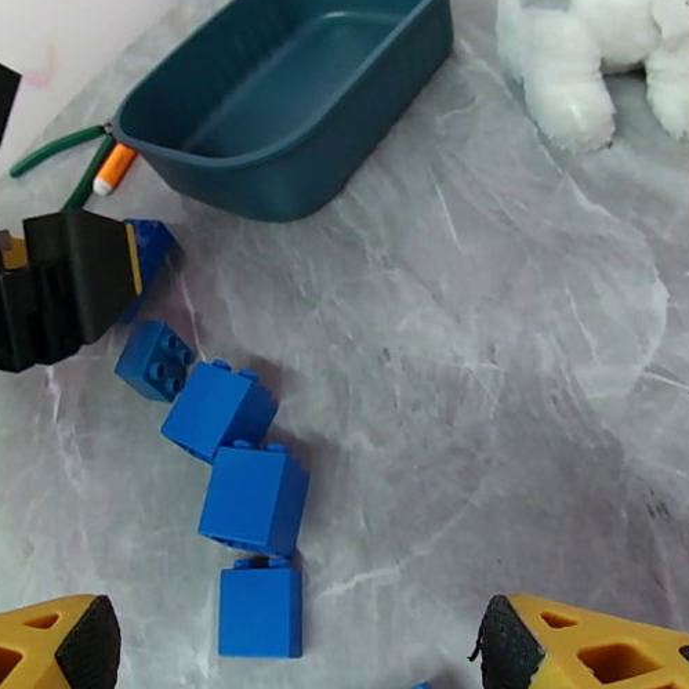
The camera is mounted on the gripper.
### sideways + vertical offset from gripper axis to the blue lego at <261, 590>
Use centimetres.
left 1.5 centimetres, down 10.6 centimetres

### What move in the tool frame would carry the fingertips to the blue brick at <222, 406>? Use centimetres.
left 3.2 centimetres, down 5.6 centimetres, forward 15.3 centimetres

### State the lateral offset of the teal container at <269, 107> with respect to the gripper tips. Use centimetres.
left 1.8 centimetres

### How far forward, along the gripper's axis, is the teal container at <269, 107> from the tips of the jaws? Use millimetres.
371 millimetres

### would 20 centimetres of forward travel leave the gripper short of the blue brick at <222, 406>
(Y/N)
N

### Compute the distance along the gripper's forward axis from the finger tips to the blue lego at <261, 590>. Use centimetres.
9.2 centimetres

